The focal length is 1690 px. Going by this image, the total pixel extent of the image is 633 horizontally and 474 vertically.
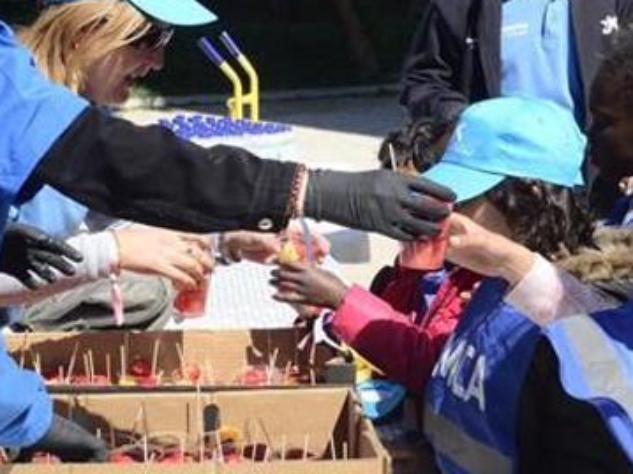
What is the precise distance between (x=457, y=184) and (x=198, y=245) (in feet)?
1.40

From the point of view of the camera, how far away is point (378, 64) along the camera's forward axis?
732 inches

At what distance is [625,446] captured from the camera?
2125 millimetres

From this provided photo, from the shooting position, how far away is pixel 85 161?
211 centimetres

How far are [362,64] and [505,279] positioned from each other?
16.0 m

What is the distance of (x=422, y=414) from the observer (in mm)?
2959

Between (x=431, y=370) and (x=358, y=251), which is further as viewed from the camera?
(x=358, y=251)

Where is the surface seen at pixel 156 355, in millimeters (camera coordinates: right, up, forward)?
(-294, -217, 3092)

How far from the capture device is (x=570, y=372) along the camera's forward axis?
7.11ft

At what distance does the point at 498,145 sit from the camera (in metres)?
2.66

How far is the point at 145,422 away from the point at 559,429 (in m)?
0.64

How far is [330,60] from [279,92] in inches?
74.5

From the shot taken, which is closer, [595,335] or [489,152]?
[595,335]

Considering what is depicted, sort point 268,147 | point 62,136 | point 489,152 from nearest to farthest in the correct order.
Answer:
point 62,136 → point 489,152 → point 268,147

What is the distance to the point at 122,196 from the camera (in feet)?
7.07

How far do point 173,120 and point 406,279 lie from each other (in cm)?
286

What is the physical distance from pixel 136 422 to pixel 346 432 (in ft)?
1.09

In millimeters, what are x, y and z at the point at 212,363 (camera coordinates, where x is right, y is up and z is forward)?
(-191, -233, 3103)

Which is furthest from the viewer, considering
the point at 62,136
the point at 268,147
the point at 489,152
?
the point at 268,147

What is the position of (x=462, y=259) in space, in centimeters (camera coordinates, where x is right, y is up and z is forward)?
(21, -3, 244)

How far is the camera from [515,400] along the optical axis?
8.48 ft

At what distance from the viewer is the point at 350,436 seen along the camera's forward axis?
2592 mm

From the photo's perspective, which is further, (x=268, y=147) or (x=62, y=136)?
(x=268, y=147)
